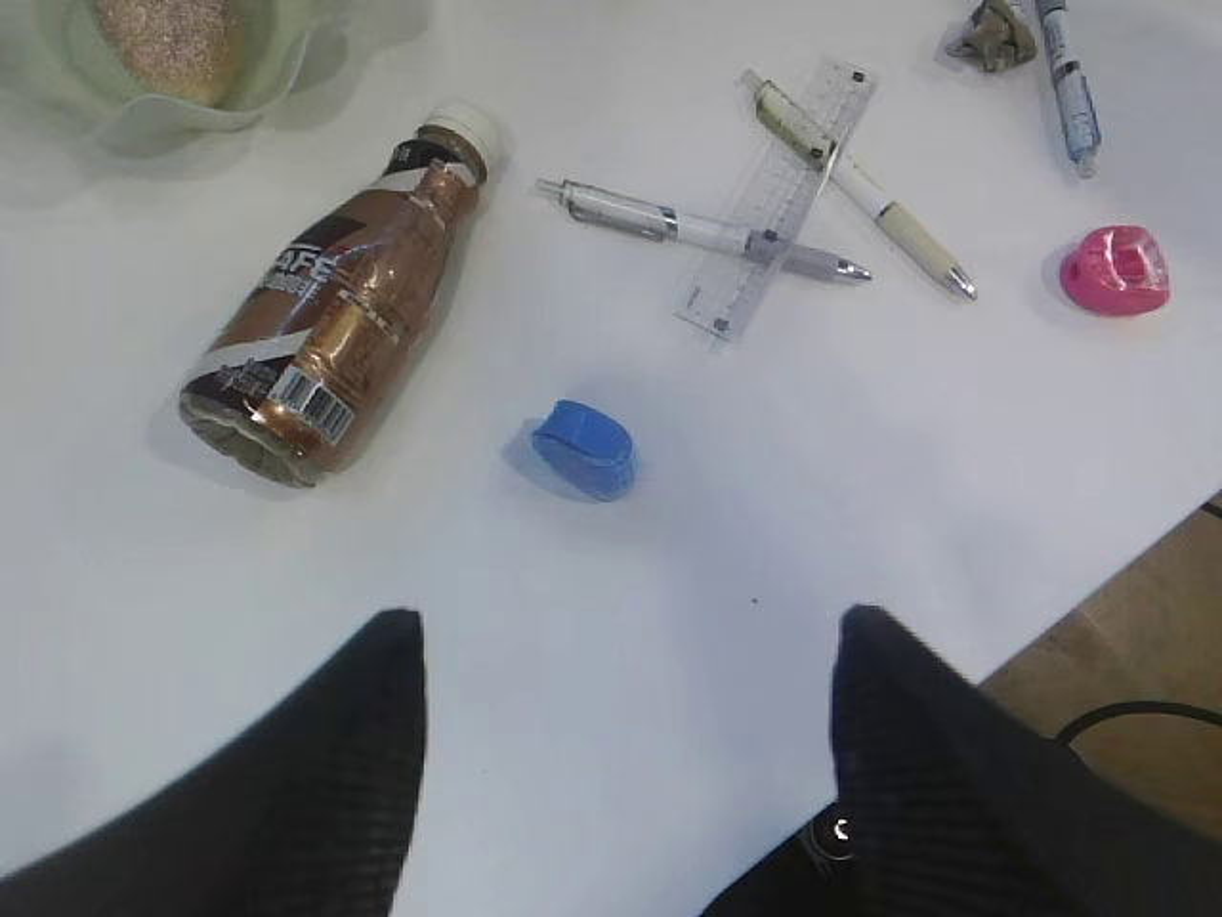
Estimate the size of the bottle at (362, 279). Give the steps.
Real size: about 16.7 cm
Opposite edges: (240, 463), (475, 110)
Size in the image = sqrt((475 - 240)^2 + (463 - 110)^2) = 424 px
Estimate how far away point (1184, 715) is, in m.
1.083
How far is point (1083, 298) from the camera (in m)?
0.407
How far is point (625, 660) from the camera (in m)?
0.340
